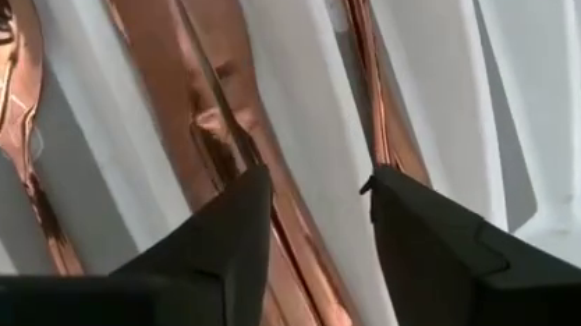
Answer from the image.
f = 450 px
Which edge of the image, right or left, is the copper knife at (170,39) closer to than the gripper is? -> left
Which half of the photo could be discarded by mistake without losing the copper knife at (170,39), left or right? -> right
